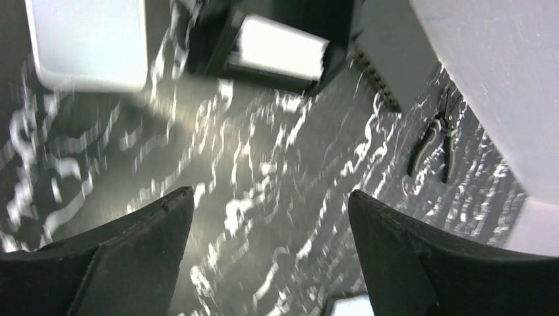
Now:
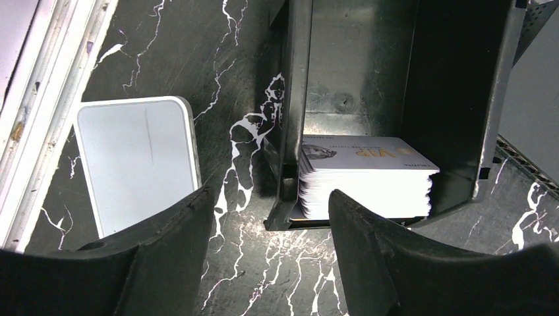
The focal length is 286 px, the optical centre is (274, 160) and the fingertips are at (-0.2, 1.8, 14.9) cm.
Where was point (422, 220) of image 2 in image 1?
[316, 86]
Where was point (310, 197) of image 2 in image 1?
[243, 43]
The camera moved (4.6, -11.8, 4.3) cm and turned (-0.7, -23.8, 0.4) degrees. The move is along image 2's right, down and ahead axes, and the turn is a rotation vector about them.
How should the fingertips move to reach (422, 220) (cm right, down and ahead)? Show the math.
Match in image 1: (316, 86)
Lens distortion: small
Without the rotation = (316, 86) rotated by (0.7, 23.8, -0.4) degrees = (454, 69)
Disparity in y = 69 - 220 = -151 px
Pixels from centre = 69 - 160 = -91 px
Depth = (focal length * move down - pixels from centre * move ahead) / disparity = (286 * (-11.8) - (-91) * 4.3) / (-151) = (-3374.8 - (-391.3)) / (-151) = -2983.5 / (-151) = 19.8 cm
Right of the camera = (x - centre x) * depth / focal length = (422 - 274) * 19.8 / 286 = 10.2 cm
Down from the camera = (y - centre y) * depth / focal length = (220 - 160) * 19.8 / 286 = 4.2 cm
From the fingertips = (right, down, depth) - fingertips = (10.2, 4.2, 19.8) - (-0.2, 1.8, 14.9) = (10.4, 2.4, 4.9) cm
Between the fingers? no
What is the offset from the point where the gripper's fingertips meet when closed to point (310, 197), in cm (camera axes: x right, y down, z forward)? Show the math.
Match in image 1: (243, 43)
Lens distortion: small
Without the rotation = (243, 43) rotated by (0.7, 23.8, -0.4) degrees = (364, 34)
Disparity in y = 34 - 197 = -163 px
Pixels from centre = 34 - 160 = -126 px
Depth = (focal length * move down - pixels from centre * move ahead) / disparity = (286 * (-11.8) - (-126) * 4.3) / (-163) = (-3374.8 - (-541.8)) / (-163) = -2833 / (-163) = 17.4 cm
Right of the camera = (x - centre x) * depth / focal length = (310 - 274) * 17.4 / 286 = 2.2 cm
Down from the camera = (y - centre y) * depth / focal length = (197 - 160) * 17.4 / 286 = 2.3 cm
From the fingertips = (right, down, depth) - fingertips = (2.2, 2.3, 17.4) - (-0.2, 1.8, 14.9) = (2.4, 0.5, 2.5) cm
Between the fingers? no
